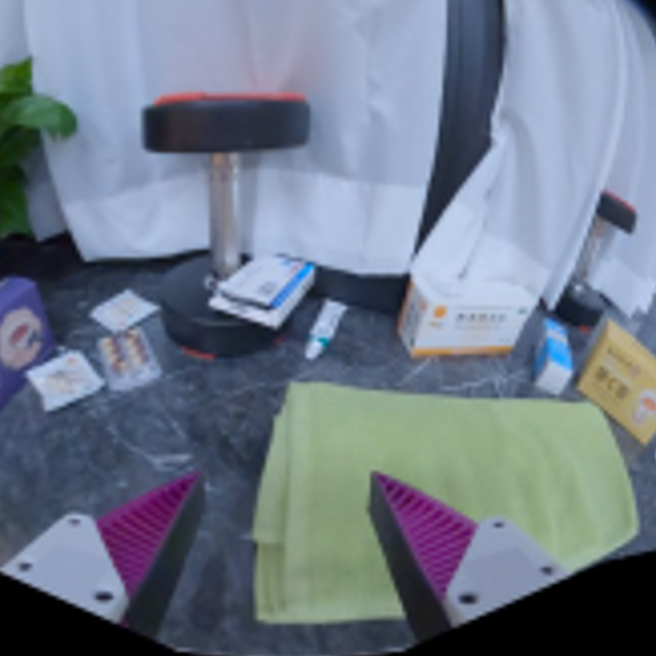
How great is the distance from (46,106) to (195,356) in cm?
34.3

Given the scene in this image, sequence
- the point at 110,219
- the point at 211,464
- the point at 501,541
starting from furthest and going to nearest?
the point at 110,219, the point at 211,464, the point at 501,541

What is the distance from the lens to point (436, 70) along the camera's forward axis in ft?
0.900

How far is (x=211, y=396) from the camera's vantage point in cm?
32.0

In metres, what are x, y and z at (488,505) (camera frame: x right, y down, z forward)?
(0.135, 0.140, 0.238)

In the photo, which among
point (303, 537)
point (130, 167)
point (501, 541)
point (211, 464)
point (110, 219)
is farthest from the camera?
point (110, 219)

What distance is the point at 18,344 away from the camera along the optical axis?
0.869ft

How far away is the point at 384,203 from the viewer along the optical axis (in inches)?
14.36

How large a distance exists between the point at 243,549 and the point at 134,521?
143 mm

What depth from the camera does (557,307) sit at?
56.2 centimetres

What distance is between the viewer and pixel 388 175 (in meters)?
0.349

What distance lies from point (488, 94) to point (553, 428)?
381 mm

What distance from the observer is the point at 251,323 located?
0.351m

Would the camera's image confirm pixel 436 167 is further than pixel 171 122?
Yes

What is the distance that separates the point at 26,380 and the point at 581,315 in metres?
0.870

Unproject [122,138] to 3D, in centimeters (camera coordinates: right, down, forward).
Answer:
(-23.0, -22.6, 31.4)

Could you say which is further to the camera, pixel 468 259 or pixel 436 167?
pixel 468 259

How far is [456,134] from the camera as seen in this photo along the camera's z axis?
0.335m

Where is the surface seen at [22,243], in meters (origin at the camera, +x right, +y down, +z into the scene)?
(-0.686, -0.209, 0.554)

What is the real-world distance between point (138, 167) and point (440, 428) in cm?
44.2

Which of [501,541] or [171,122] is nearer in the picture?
[501,541]

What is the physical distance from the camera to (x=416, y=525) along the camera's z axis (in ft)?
0.353

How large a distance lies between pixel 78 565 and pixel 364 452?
233mm
